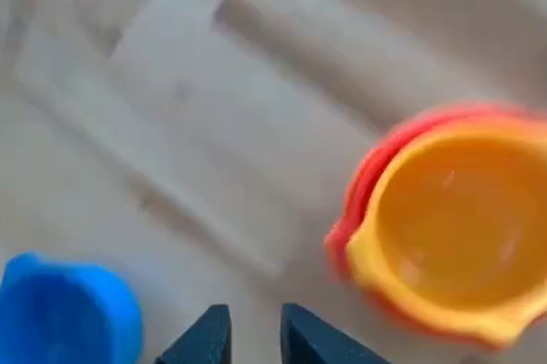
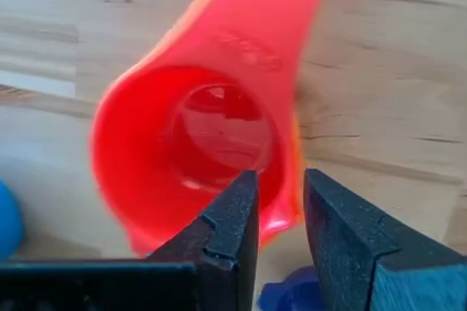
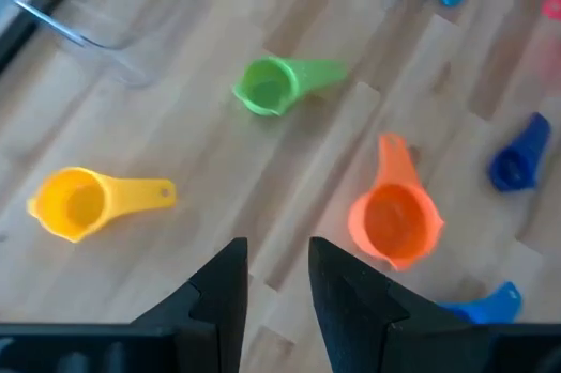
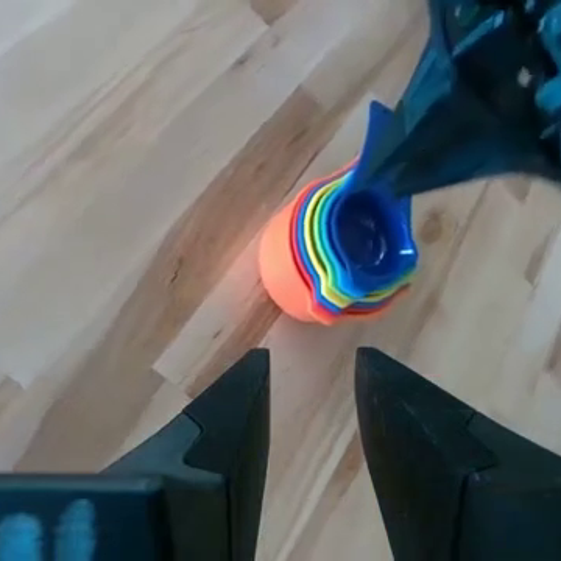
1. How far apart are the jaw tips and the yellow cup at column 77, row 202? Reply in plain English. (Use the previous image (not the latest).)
roughly 13.3 in
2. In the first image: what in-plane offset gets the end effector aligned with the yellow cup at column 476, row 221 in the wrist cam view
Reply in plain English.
Go 3.5 in to the right and 0.1 in up.
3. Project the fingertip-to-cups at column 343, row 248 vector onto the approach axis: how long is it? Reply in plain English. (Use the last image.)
Roughly 6.8 in.
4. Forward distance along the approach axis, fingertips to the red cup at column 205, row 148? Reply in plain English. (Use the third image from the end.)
2.7 in from the fingertips.
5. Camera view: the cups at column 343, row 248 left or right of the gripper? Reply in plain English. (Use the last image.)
It's right for the cups at column 343, row 248.
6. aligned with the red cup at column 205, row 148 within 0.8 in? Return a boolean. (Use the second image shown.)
False
